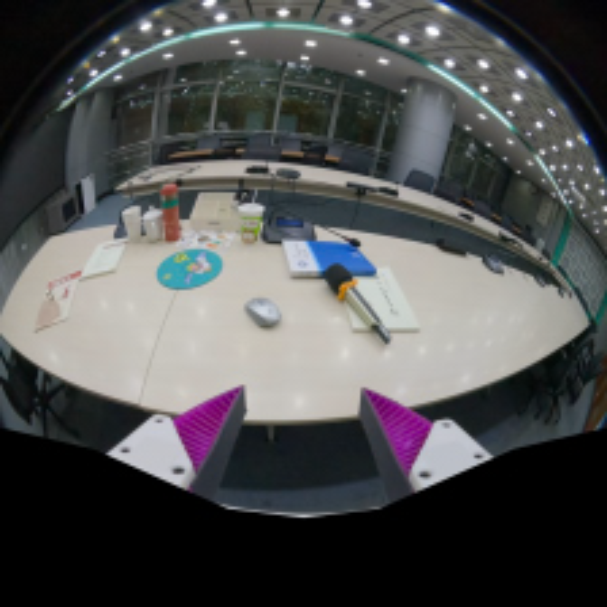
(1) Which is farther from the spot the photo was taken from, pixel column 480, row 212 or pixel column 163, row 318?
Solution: pixel column 480, row 212
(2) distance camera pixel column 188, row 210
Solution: 2.516 m
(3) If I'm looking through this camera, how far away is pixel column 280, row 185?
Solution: 1.762 m
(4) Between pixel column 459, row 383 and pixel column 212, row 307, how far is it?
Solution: 0.670 m
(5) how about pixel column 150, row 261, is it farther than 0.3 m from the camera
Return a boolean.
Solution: true
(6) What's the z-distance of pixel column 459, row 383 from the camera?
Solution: 0.490 m
